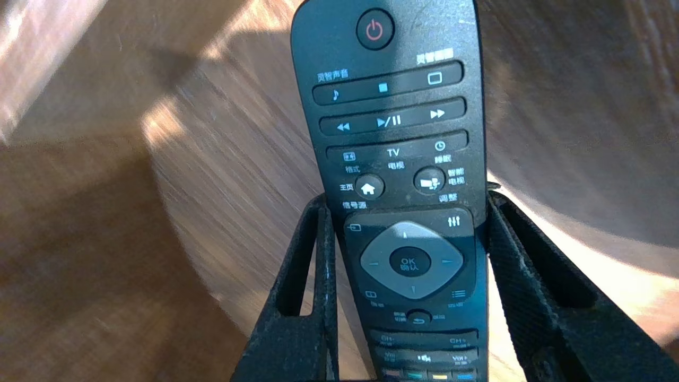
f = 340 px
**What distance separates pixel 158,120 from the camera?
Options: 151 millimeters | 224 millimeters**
151 millimeters

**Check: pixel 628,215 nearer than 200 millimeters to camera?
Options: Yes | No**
Yes

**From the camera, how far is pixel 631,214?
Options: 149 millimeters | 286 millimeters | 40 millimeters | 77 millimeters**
149 millimeters

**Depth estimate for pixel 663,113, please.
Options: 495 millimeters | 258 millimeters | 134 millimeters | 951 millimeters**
134 millimeters

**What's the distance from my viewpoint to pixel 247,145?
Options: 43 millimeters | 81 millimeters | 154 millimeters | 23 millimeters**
154 millimeters

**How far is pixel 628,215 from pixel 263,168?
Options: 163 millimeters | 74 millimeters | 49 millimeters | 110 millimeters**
163 millimeters

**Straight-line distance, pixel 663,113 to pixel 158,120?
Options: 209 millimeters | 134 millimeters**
209 millimeters

